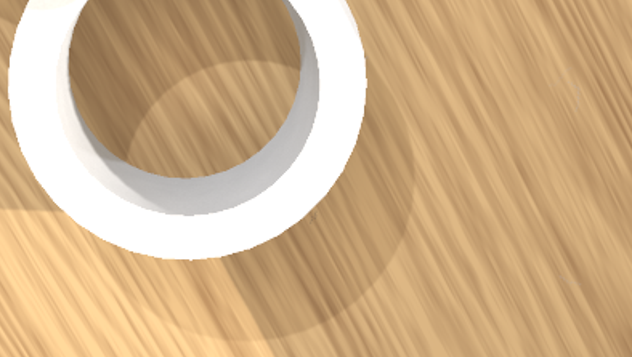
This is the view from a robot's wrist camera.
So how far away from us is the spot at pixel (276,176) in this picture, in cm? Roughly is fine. Estimated at 35 cm.
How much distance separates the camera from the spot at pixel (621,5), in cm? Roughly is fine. I'd say 39 cm.
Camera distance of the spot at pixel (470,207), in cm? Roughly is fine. Somewhere near 40 cm.
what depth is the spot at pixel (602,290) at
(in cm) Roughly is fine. I'd say 42 cm.
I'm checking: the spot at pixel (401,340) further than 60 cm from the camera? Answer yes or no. no
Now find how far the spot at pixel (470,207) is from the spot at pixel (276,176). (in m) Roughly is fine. I get 0.09 m.
